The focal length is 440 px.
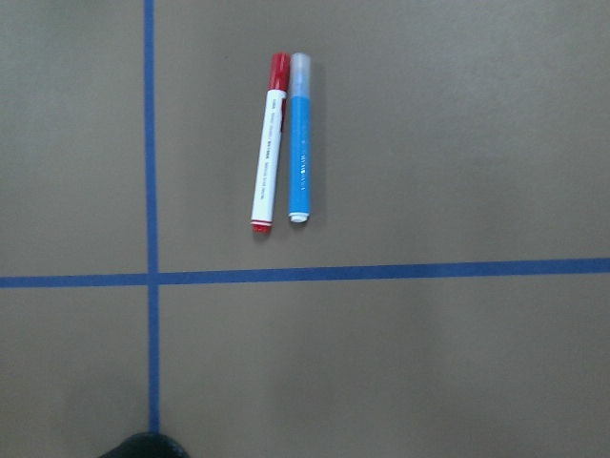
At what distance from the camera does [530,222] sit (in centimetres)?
28.9

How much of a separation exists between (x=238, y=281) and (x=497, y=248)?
190mm

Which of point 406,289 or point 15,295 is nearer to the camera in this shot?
point 406,289

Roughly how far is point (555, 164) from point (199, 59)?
28.7 cm

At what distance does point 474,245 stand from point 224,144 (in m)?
0.207

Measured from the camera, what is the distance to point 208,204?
359 mm

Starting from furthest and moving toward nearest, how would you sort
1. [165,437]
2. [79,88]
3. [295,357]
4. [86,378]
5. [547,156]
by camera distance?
1. [79,88]
2. [86,378]
3. [165,437]
4. [295,357]
5. [547,156]

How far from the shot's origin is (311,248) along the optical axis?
13.01 inches

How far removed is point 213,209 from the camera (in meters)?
0.358

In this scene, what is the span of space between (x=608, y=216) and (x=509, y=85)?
0.349 ft

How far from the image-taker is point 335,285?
0.323m

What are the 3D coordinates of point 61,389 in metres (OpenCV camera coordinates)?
(-0.215, 0.143, 0.386)

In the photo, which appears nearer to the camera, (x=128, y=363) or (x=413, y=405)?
(x=413, y=405)

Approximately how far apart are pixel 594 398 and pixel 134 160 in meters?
0.383

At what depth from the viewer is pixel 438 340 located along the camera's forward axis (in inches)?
11.75

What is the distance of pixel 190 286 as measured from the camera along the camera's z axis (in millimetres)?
358

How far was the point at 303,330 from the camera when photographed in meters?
0.327

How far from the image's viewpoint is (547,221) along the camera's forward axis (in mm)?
286

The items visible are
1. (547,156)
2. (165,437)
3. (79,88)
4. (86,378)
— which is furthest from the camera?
(79,88)

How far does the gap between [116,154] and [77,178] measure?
4.7 cm

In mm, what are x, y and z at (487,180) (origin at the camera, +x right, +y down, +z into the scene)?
(124, -32, 299)

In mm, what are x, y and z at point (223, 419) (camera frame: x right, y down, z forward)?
(-63, 148, 338)
